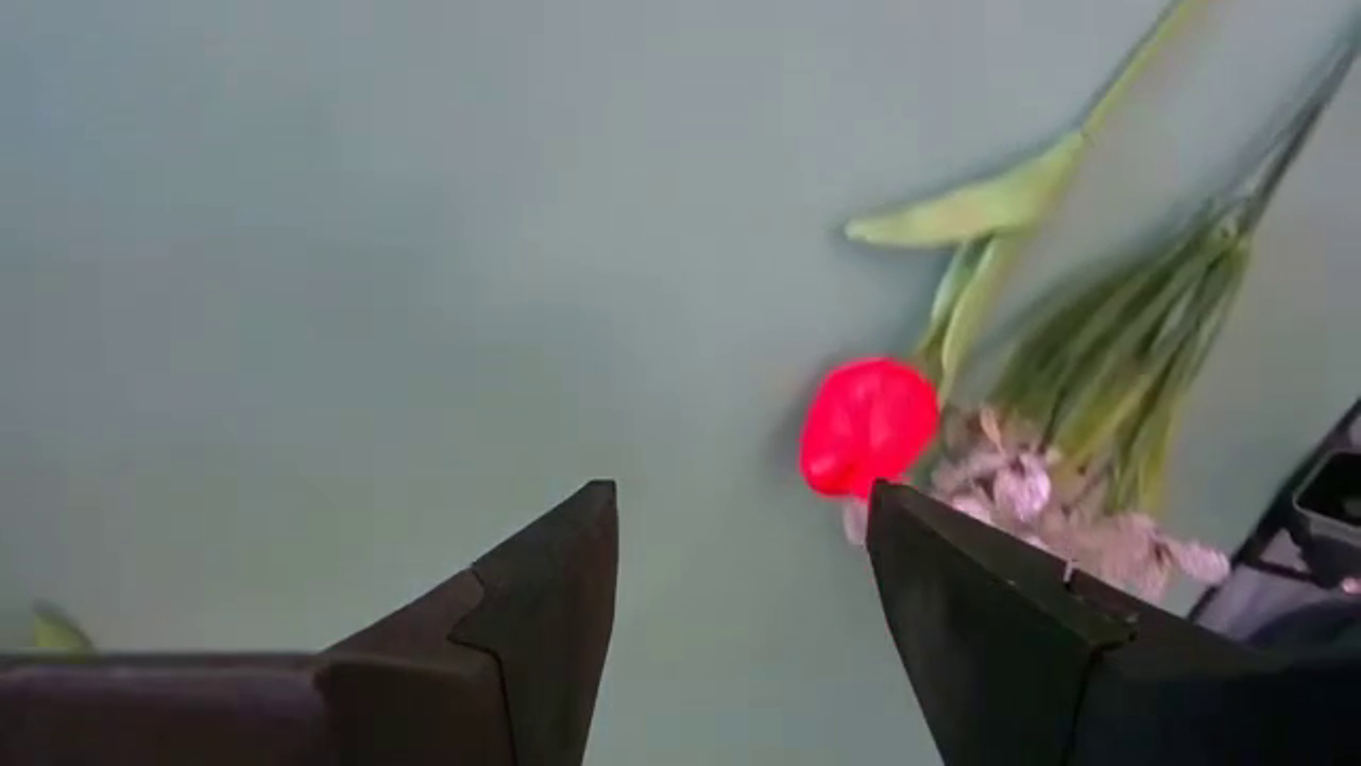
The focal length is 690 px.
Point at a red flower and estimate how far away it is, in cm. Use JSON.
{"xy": [868, 426], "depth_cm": 18.8}
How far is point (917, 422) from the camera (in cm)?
19.0
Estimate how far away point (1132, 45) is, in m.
0.237
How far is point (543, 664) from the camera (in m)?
0.067
